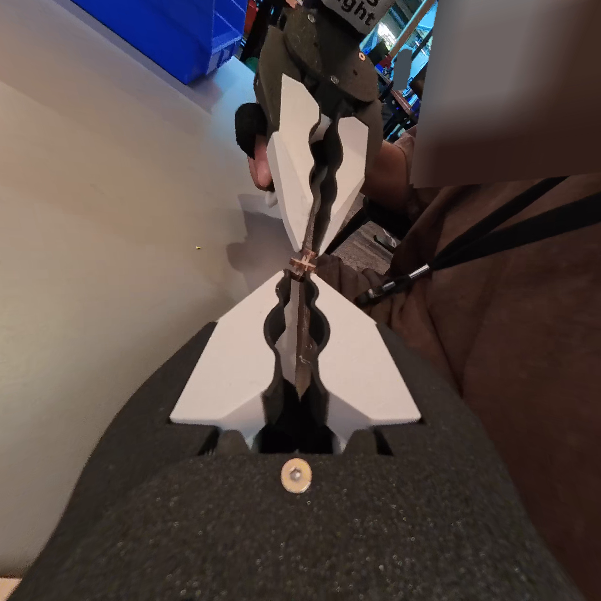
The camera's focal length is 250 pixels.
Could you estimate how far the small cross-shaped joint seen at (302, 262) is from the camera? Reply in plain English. 14.0 centimetres.
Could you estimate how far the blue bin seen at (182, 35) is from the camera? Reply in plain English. 28.7 centimetres.
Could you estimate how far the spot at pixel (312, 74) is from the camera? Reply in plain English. 15.4 centimetres.
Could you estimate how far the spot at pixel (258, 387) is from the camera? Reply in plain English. 7.1 centimetres.
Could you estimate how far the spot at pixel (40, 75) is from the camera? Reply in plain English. 19.6 centimetres.
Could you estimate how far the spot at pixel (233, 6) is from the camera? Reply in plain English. 39.8 centimetres.
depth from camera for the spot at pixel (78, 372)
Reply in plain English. 11.7 centimetres from the camera.
